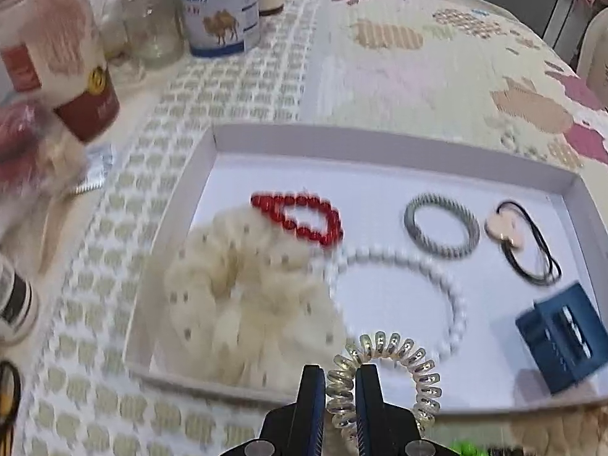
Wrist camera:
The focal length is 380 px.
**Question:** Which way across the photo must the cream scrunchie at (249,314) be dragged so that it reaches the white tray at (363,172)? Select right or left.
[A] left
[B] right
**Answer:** [B] right

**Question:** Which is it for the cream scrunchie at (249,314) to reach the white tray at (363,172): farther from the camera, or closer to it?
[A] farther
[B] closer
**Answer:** [A] farther

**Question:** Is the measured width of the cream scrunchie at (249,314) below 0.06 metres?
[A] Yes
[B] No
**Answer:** [B] No

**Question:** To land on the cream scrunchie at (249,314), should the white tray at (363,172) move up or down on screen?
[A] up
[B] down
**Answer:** [B] down

